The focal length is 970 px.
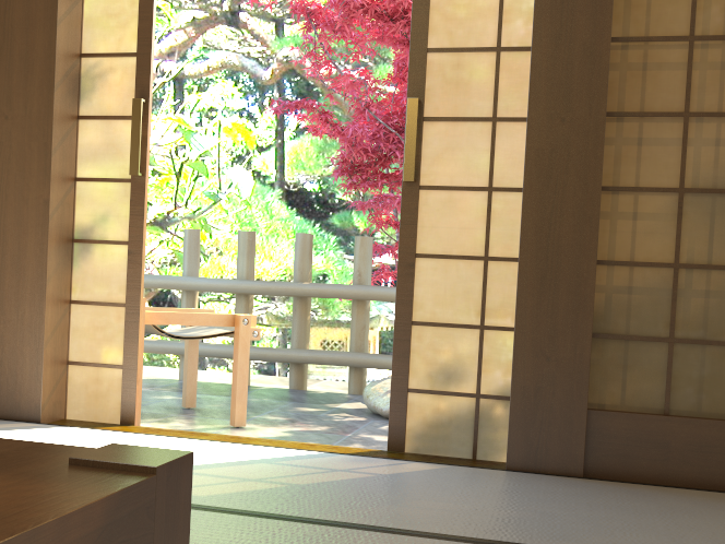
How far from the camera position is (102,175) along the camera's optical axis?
153 inches

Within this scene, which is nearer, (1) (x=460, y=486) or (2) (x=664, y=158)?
(1) (x=460, y=486)

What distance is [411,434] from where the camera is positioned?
3591 millimetres

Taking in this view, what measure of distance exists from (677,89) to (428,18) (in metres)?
0.91

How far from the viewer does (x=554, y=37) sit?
3.32m

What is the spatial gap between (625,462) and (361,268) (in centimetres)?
319

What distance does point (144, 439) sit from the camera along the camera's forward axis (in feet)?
11.3

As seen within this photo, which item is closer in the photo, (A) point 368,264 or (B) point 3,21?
(B) point 3,21

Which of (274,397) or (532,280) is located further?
(274,397)

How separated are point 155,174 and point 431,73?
21.4 ft

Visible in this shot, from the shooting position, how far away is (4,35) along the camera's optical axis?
12.3 ft

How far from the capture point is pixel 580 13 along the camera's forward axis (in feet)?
10.8

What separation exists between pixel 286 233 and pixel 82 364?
6.04 m

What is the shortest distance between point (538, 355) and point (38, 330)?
1897mm

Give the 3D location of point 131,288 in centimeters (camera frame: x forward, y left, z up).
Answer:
(383, 92, -7)

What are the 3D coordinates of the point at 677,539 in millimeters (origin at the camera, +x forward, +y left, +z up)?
(2485, -798, -678)

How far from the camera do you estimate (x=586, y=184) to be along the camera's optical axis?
3.29 meters

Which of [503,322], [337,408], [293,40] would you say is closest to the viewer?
[503,322]

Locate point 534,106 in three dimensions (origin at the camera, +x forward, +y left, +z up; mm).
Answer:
(3328, -574, 553)

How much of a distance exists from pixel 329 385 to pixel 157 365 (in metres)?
2.71

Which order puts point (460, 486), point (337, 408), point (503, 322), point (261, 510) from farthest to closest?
point (337, 408)
point (503, 322)
point (460, 486)
point (261, 510)

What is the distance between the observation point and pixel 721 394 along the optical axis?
3273 mm

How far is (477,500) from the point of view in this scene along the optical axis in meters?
2.78
